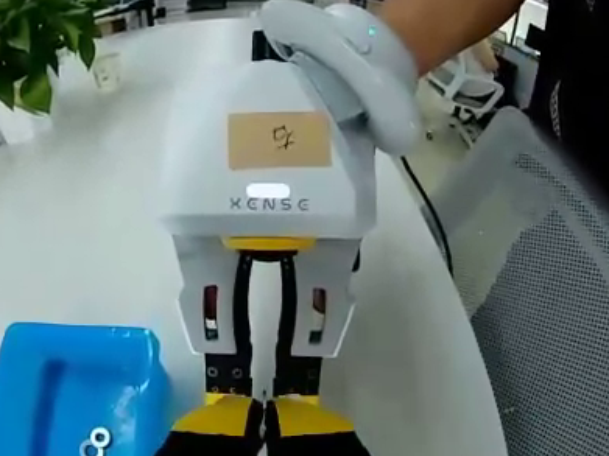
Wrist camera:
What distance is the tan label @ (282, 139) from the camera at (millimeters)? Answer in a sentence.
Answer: Relative to the camera, the tan label @ (282, 139) sits at a depth of 78 mm.
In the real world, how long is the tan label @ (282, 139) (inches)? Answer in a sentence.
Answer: Along its longest axis, the tan label @ (282, 139) measures 1 in.
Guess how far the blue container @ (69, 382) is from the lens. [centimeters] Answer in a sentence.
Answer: Seen from the camera, the blue container @ (69, 382) lies at a depth of 21 cm.
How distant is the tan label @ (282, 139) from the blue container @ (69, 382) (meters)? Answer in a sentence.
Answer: distance from the blue container @ (69, 382) to the tan label @ (282, 139) is roughly 0.24 m
